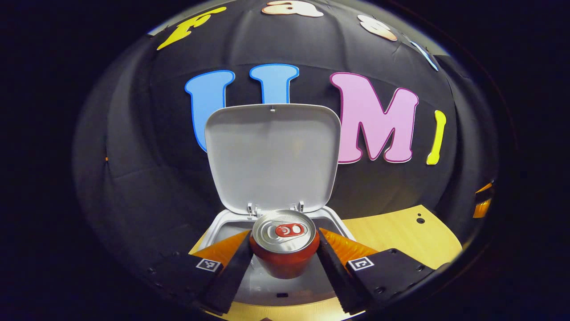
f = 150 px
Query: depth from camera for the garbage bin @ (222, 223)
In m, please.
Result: 0.206 m
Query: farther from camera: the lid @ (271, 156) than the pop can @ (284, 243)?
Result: Yep
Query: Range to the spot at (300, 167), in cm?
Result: 21.7 cm
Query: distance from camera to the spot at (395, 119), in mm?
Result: 339 mm
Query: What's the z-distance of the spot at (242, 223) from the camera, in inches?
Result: 9.5 in
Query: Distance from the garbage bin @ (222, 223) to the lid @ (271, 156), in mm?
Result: 154 mm
